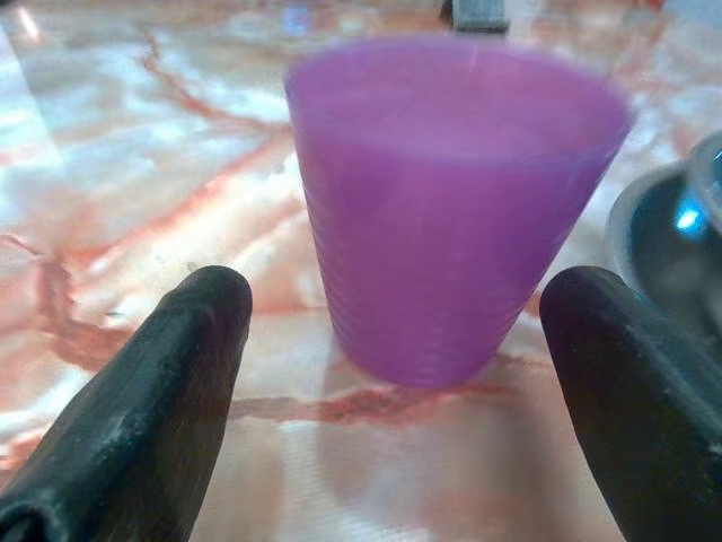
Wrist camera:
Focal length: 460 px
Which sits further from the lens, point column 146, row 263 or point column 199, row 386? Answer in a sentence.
I'd go with point column 146, row 263.
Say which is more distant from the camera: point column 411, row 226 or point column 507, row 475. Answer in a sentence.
Point column 507, row 475 is more distant.
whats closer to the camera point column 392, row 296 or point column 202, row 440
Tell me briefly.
Point column 202, row 440.
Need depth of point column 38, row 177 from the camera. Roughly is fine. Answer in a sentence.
It's 22 cm away.
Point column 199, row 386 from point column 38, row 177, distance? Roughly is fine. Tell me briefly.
Roughly 21 cm in a straight line.
